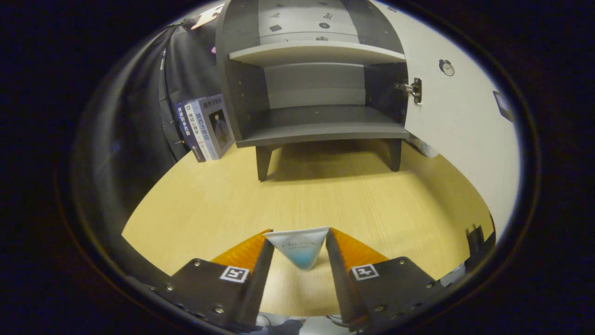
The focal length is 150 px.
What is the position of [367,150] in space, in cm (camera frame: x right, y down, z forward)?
(19.4, -7.7, 41.2)

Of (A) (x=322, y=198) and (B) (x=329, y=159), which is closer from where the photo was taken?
(A) (x=322, y=198)

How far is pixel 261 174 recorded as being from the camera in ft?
1.101

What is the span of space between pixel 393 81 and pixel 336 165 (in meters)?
0.281

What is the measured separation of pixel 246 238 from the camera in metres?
0.225

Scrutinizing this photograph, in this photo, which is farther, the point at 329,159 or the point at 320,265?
the point at 329,159

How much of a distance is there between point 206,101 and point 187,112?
74 millimetres

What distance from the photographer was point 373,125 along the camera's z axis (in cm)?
26.4

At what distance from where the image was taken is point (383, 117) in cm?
30.6

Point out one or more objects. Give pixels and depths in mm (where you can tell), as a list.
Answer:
- open grey cabinet (316, 93): 425 mm
- small tube (299, 246)
- pale wooden bench (326, 200): 282 mm

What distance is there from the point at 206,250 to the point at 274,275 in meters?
0.135

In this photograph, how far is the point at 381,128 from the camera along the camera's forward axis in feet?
0.809

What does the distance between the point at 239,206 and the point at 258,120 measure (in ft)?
0.755

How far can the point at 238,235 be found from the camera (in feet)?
0.759

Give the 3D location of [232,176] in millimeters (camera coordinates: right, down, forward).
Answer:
(-183, 8, 376)

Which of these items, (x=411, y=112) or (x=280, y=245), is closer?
(x=280, y=245)

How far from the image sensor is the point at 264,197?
1.001ft

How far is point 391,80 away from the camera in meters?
0.241
